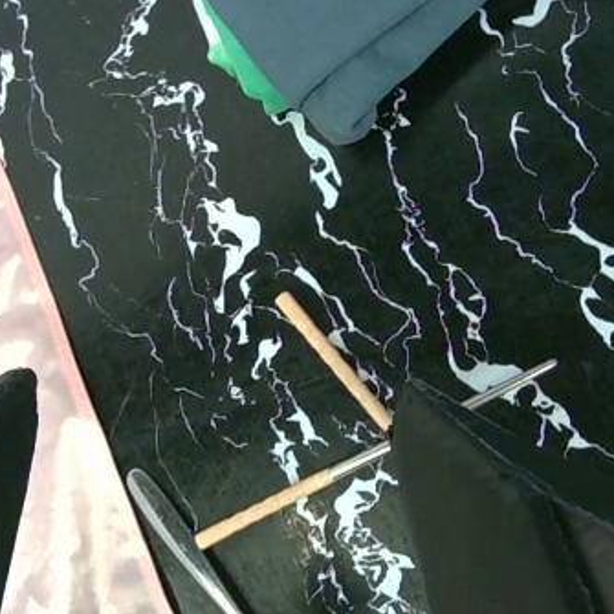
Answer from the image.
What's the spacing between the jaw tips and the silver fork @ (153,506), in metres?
0.232 metres

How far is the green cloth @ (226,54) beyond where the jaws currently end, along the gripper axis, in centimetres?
22.1 centimetres

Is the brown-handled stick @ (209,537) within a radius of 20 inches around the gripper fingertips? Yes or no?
Yes

